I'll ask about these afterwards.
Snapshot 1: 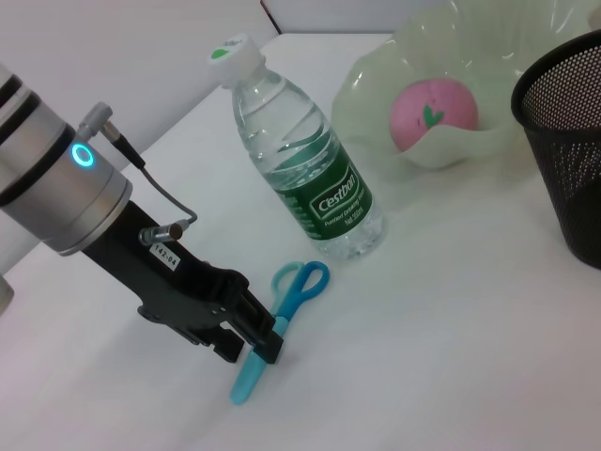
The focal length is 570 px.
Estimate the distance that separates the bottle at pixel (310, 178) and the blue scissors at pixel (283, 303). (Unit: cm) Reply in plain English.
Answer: The blue scissors at pixel (283, 303) lie at a distance from the bottle at pixel (310, 178) of about 10.5 cm.
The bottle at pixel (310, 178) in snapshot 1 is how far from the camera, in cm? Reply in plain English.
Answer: The picture puts the bottle at pixel (310, 178) in snapshot 1 at a depth of 37.1 cm.
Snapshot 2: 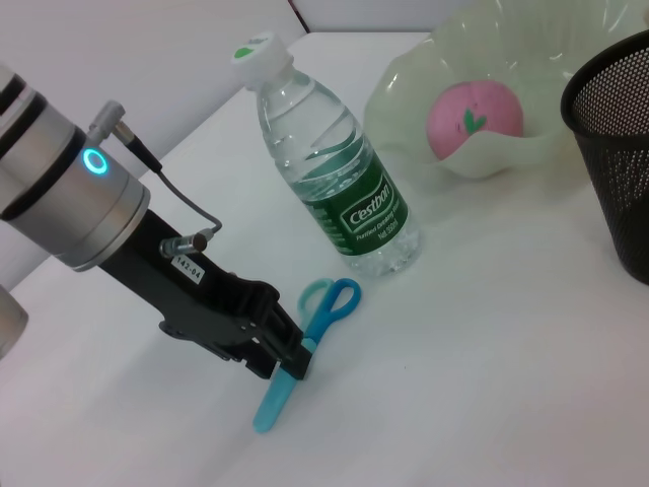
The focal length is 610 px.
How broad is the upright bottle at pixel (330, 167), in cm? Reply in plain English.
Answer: Side to side, the width of the upright bottle at pixel (330, 167) is about 5.4 cm.
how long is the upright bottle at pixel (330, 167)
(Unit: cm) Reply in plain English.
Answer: The true length of the upright bottle at pixel (330, 167), not its pixel size, is 17.7 cm.
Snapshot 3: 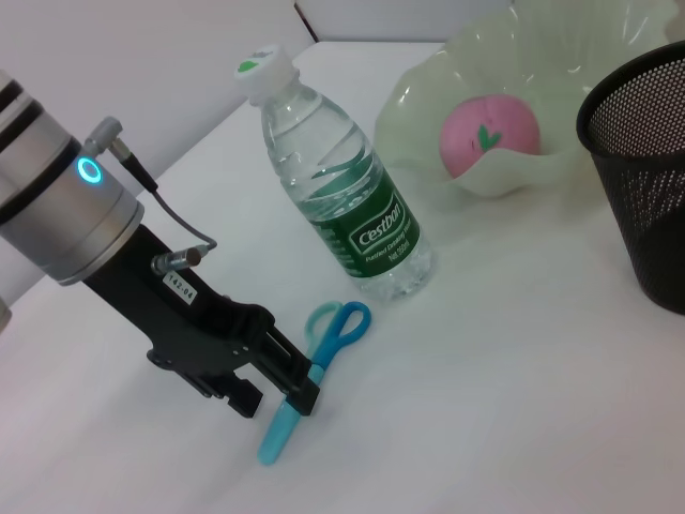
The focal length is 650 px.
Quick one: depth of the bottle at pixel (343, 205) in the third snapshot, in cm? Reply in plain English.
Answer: Judging by eye, the bottle at pixel (343, 205) in the third snapshot is 37.1 cm from the camera.
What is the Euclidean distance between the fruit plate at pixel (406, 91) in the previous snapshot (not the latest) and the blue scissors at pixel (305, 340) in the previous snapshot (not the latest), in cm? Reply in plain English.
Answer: The direct distance between the fruit plate at pixel (406, 91) in the previous snapshot (not the latest) and the blue scissors at pixel (305, 340) in the previous snapshot (not the latest) works out to 24.5 cm.
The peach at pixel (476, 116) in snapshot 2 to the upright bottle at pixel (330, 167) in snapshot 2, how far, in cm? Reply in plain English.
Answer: The vector from the peach at pixel (476, 116) in snapshot 2 to the upright bottle at pixel (330, 167) in snapshot 2 has a length of 13.0 cm.
